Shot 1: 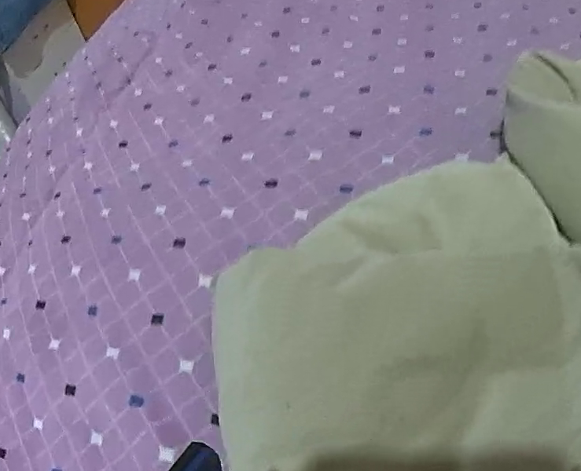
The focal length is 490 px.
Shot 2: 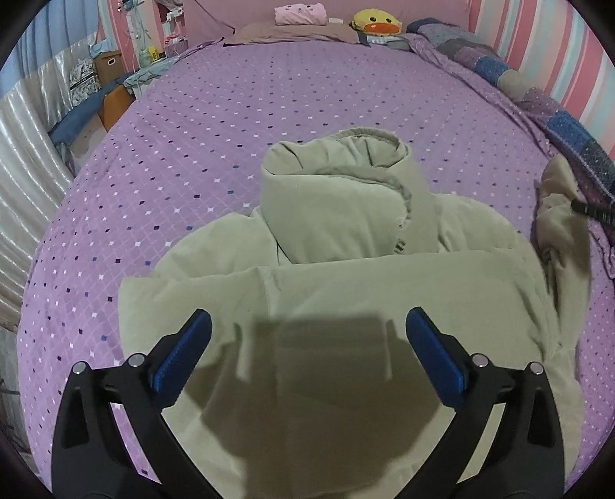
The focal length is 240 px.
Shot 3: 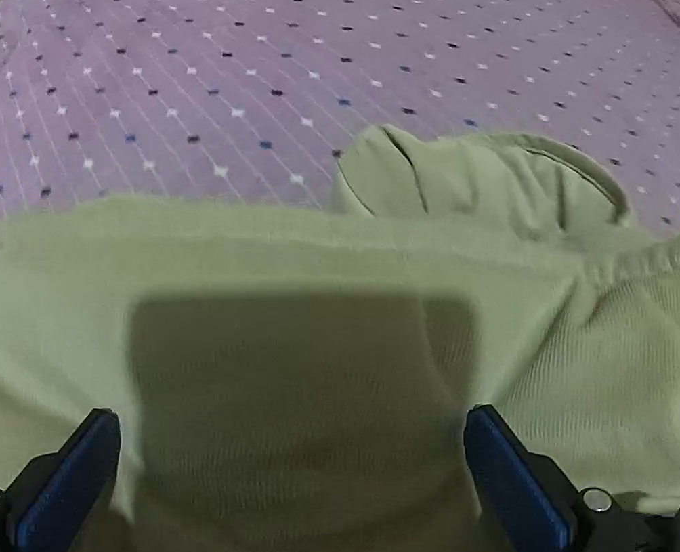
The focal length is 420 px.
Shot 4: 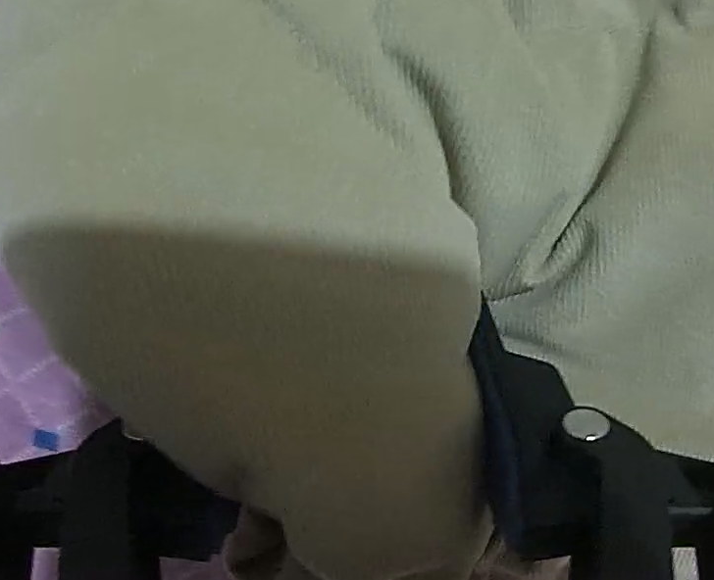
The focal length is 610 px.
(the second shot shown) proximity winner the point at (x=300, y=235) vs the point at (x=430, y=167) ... The point at (x=300, y=235).
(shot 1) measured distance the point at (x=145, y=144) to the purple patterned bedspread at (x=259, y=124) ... 7.7 centimeters.
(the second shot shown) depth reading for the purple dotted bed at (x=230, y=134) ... 30.1 centimeters.
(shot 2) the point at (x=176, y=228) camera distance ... 21.2 centimeters.
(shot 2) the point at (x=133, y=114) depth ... 37.2 centimeters.
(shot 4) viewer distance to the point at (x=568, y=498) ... 7.7 centimeters.
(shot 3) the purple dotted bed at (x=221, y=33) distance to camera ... 32.8 centimeters.
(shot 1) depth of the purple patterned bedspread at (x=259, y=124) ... 29.3 centimeters.
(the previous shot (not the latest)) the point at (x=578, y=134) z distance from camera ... 33.2 centimeters.
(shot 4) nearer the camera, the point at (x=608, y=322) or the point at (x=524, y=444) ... The point at (x=524, y=444).
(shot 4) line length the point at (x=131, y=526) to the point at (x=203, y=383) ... 2.6 centimeters.
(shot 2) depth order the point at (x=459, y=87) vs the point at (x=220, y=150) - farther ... The point at (x=459, y=87).
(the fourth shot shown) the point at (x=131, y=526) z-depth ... 6.9 centimeters.
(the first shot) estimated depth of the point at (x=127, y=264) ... 24.0 centimeters.
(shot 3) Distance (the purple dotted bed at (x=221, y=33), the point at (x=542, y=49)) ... 34.9 centimeters.
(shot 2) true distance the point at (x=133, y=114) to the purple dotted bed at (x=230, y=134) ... 33.3 centimeters.
